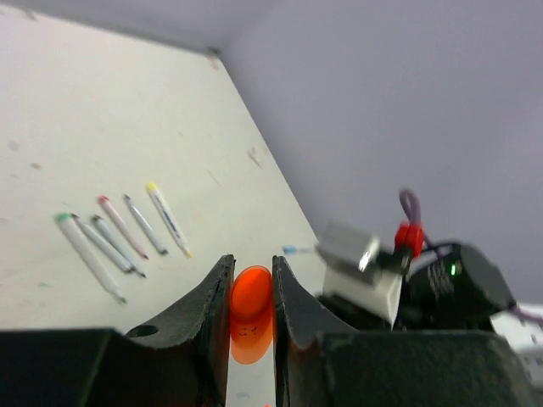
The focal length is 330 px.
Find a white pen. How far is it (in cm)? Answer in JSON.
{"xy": [74, 235], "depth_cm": 33.3}
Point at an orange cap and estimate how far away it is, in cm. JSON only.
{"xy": [251, 297], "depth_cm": 12.3}
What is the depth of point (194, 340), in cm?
6.4
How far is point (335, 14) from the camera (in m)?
0.72
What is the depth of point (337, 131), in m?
0.78
